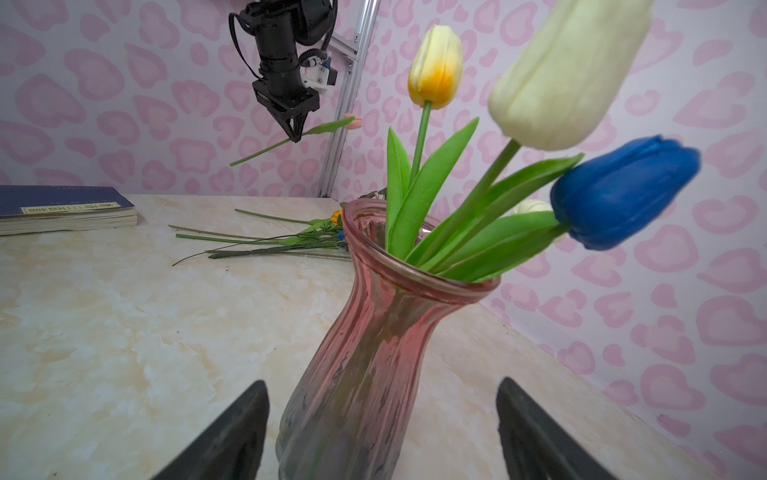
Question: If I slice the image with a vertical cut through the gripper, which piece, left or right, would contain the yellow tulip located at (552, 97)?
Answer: right

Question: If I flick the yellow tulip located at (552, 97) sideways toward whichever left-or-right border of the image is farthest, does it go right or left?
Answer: left

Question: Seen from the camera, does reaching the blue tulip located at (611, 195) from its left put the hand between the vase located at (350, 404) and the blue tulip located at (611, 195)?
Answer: yes

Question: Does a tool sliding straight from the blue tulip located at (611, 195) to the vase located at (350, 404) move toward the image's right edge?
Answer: no

